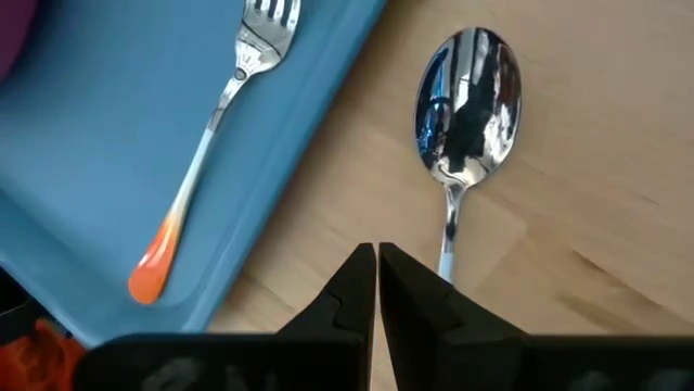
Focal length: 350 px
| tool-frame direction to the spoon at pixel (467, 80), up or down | up |
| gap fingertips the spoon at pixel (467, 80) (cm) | 6.4 |
